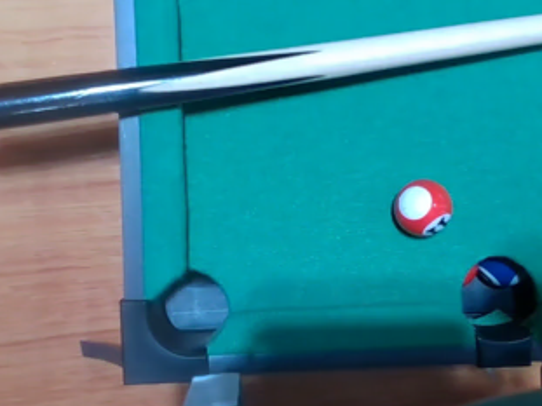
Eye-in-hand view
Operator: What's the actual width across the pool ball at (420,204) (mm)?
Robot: 26
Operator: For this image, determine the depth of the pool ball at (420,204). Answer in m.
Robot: 0.349
